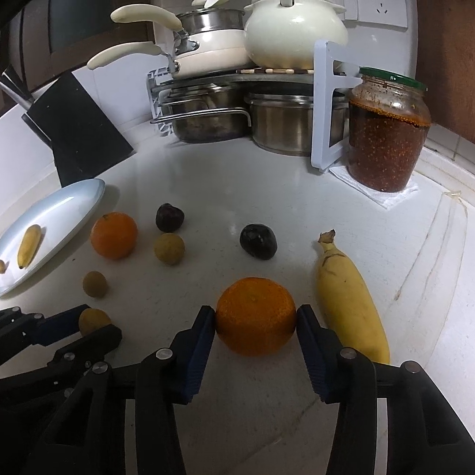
Q: Looking through the camera, which side of the orange seen at column 256, row 310 does the banana seen at column 346, row 302 not sit on, left or right?
A: left
Q: If a cursor that belongs on the banana seen at column 346, row 302 sat on the orange seen at column 256, row 310 instead, which way would it be off, left or right?
A: left
